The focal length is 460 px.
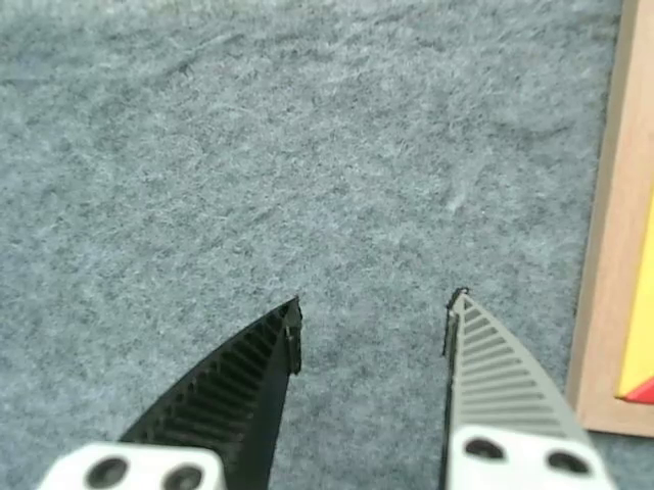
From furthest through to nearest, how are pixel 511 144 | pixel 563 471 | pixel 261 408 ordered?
pixel 511 144 > pixel 261 408 > pixel 563 471

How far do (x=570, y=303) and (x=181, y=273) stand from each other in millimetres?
115

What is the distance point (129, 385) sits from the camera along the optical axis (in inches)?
5.82

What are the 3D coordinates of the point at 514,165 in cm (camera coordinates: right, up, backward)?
(5.3, 2.2, -12.9)

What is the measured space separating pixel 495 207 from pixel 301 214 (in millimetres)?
55

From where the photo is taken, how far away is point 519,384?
3.44 inches

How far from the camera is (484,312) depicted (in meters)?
0.11

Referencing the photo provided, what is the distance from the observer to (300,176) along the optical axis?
0.14 m

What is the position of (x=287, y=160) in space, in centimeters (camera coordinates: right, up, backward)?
(-1.1, 2.5, -13.4)

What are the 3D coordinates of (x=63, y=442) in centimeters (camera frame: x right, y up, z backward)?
(-8.7, -6.5, -15.2)

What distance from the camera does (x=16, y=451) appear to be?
15.5 centimetres

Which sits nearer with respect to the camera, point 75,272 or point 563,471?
point 563,471

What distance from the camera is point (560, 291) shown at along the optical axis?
13.3cm

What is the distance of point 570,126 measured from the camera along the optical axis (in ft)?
0.41

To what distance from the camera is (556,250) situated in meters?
0.13

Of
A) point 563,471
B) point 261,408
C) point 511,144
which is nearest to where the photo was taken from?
point 563,471

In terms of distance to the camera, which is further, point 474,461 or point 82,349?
point 82,349

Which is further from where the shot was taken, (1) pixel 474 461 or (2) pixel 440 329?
(2) pixel 440 329

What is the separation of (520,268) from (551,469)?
0.240ft

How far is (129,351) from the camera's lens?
146mm

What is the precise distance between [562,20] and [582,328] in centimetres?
8.4

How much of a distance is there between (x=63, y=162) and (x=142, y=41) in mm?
44

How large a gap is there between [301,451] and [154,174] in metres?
0.10
